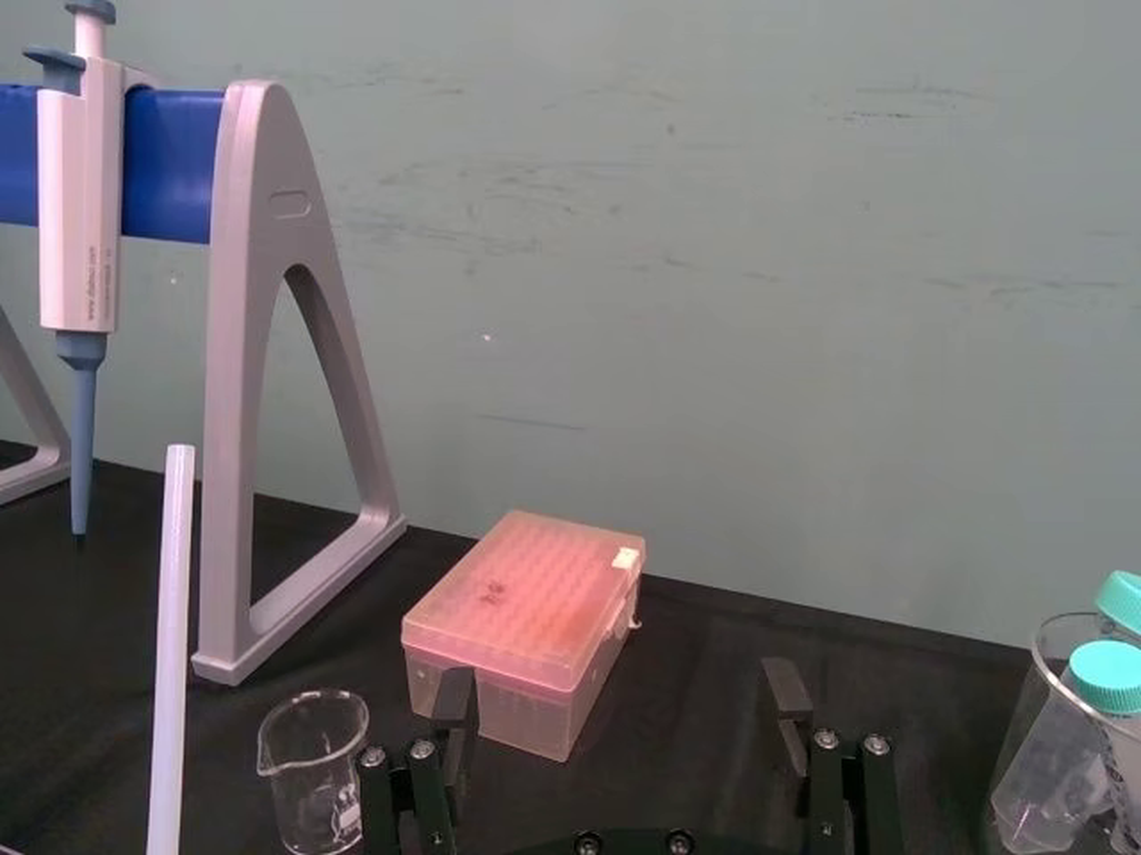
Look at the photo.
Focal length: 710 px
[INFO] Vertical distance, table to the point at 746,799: 0.0 centimeters
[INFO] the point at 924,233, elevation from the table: 19.8 centimeters
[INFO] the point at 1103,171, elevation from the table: 25.2 centimeters
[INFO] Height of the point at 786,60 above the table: 32.4 centimeters
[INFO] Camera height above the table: 24.9 centimeters
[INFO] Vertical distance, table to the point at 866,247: 18.4 centimeters
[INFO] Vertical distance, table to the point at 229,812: 0.0 centimeters
